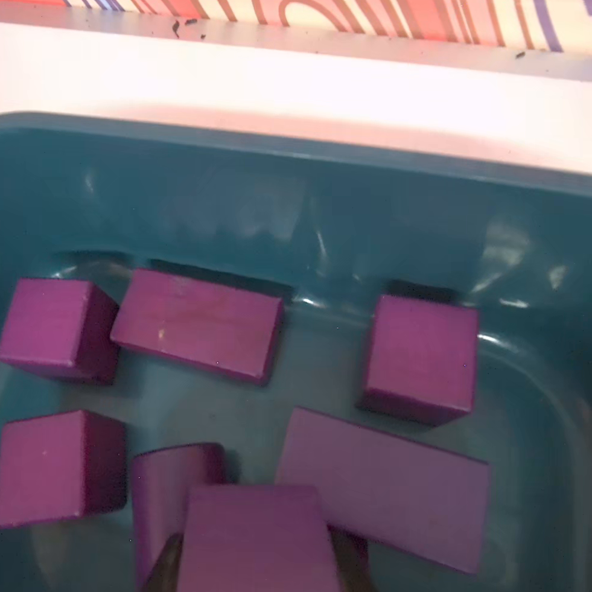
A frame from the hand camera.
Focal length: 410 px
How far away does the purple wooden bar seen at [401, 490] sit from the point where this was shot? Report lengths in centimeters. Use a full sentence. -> The purple wooden bar seen at [401, 490] appears at a camera distance of 12.3 centimeters.
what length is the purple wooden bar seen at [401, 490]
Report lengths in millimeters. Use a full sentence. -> The estimated length of the purple wooden bar seen at [401, 490] is 61 millimeters.
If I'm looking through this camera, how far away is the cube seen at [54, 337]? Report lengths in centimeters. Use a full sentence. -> The z-distance from the camera to the cube seen at [54, 337] is 14.0 centimeters.
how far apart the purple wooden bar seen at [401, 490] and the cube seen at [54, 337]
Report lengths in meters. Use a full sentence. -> distance from the purple wooden bar seen at [401, 490] to the cube seen at [54, 337] is roughly 0.122 meters
